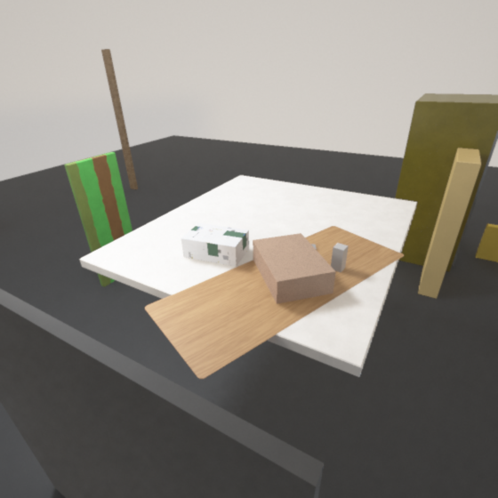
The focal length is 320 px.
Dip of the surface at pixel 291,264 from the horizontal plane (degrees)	0
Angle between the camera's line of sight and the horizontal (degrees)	30
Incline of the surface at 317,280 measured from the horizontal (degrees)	90
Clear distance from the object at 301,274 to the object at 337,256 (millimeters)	43
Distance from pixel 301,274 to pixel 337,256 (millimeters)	153
